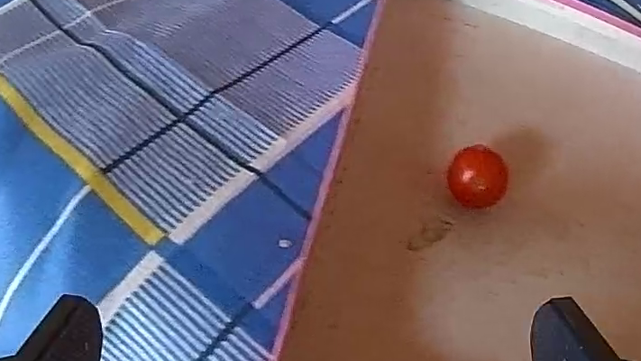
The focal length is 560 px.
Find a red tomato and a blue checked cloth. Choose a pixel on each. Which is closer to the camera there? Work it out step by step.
Red tomato: at (477, 178), depth ≈ 20.9 cm
Blue checked cloth: at (86, 43), depth ≈ 25.1 cm
Comparison: 20.9 < 25.1
Answer: red tomato
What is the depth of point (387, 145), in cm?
23.8
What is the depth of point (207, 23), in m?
0.279
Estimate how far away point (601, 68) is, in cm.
31.6
